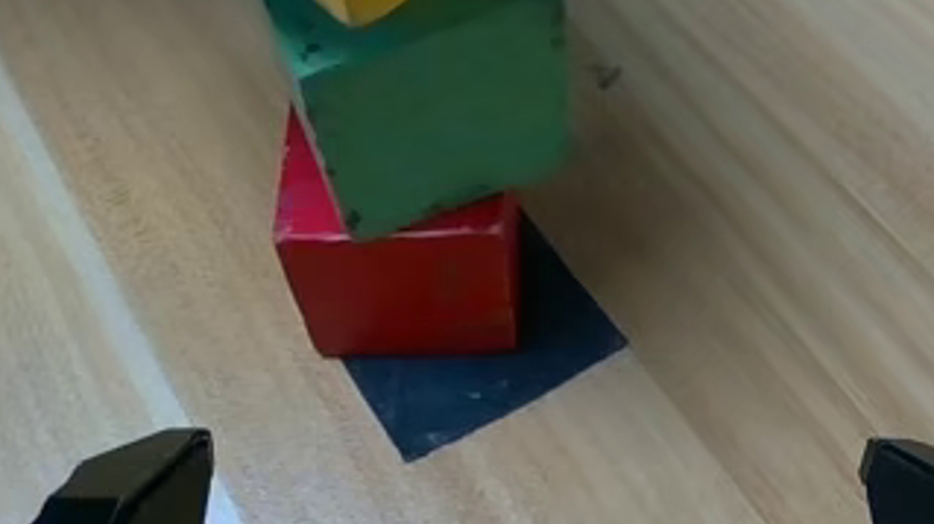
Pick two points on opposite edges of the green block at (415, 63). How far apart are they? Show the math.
True size ≈ 4.1 cm
Edges: (299, 102), (563, 14)
Apparent size = √((563 − 299)² + (102 − 14)²) = 278 px
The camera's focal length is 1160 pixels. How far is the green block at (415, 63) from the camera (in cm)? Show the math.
Distance from the camera = focal length × true size ÷ apparent size = 1160 × 4.1 ÷ 278 = 17.1 cm
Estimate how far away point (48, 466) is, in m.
0.223
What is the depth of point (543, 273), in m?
0.229
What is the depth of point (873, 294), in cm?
21.7
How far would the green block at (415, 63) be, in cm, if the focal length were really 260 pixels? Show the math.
Distance from the camera = focal length × true size ÷ apparent size = 260 × 4.1 ÷ 278 = 3.8 cm
